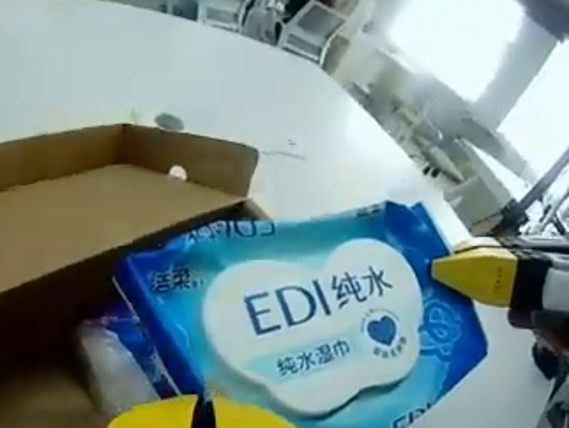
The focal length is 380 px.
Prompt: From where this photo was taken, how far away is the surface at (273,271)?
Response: Approximately 0.152 metres.

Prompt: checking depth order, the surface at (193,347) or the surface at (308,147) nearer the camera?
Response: The surface at (193,347).

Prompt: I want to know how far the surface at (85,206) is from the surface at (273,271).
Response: Approximately 0.149 metres.

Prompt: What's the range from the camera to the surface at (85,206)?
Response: Approximately 0.224 metres.

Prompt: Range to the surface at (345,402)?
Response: Approximately 0.134 metres.

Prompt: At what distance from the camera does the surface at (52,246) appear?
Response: Approximately 0.167 metres.

